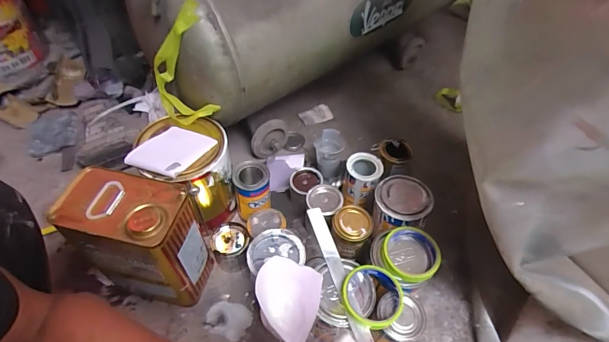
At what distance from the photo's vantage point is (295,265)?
0.56 m

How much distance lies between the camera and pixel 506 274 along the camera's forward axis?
640 mm

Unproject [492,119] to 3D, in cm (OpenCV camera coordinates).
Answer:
(22.4, -6.1, 40.7)

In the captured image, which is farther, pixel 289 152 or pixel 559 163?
pixel 289 152

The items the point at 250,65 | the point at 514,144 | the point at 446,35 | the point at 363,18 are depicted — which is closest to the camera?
the point at 514,144

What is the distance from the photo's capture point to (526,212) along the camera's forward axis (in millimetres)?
394

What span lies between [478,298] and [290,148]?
55.1cm

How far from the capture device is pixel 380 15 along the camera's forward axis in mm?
799

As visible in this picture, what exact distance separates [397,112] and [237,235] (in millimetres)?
639

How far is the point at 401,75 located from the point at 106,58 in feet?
3.07

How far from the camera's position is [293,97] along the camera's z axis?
0.98 m

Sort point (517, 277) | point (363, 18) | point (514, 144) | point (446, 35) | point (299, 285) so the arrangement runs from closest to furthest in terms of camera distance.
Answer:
point (514, 144) → point (517, 277) → point (299, 285) → point (363, 18) → point (446, 35)

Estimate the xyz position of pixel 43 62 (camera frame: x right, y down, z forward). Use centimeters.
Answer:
(-87.1, -36.2, 114.5)

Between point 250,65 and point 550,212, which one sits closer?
point 550,212

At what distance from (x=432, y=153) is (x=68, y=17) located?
3.853 feet

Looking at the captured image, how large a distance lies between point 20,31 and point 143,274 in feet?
3.35

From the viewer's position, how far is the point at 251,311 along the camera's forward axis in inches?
25.67

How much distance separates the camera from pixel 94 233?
0.46m

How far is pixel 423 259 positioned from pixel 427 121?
560mm

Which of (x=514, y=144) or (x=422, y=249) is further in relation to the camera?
(x=422, y=249)

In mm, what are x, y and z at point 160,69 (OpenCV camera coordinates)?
(-268, -187, 636)

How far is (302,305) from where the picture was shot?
0.54 metres

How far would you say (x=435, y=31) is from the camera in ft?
4.28
